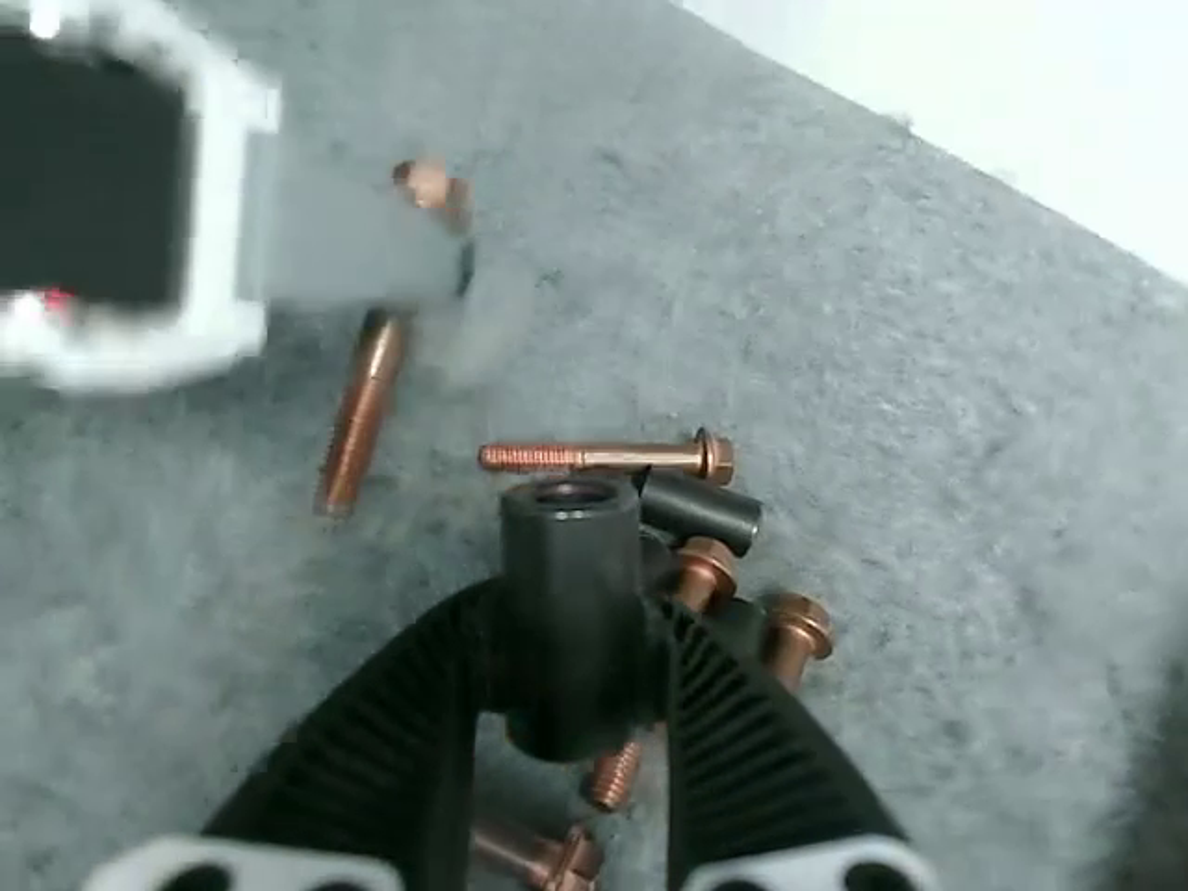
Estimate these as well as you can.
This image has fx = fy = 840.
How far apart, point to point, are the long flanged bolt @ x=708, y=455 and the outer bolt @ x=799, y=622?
5.4 cm.
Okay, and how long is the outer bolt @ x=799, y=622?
2.4 cm.
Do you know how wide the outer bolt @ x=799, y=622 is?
1.6 cm.
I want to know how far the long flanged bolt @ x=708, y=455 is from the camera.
23.9 cm.
